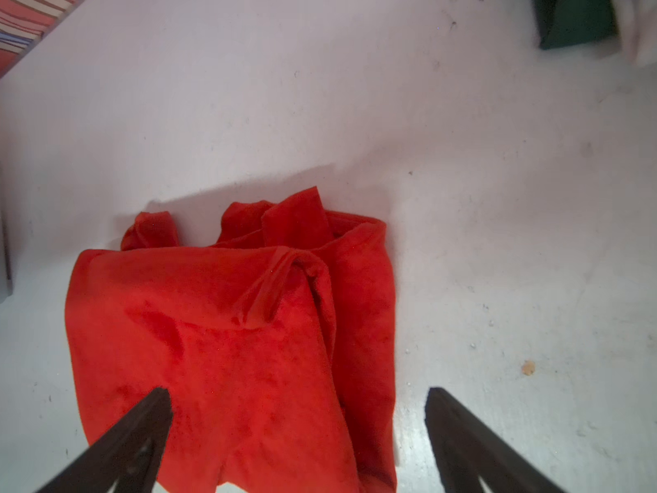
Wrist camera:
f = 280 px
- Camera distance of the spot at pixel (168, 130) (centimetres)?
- approximately 24.0 centimetres
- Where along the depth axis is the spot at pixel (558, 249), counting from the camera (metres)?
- approximately 0.160 metres
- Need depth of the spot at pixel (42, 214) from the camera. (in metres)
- approximately 0.303 metres
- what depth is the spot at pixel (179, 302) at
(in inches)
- approximately 6.1 inches
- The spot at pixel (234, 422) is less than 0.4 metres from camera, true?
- yes
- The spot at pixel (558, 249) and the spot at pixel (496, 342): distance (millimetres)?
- approximately 56 millimetres
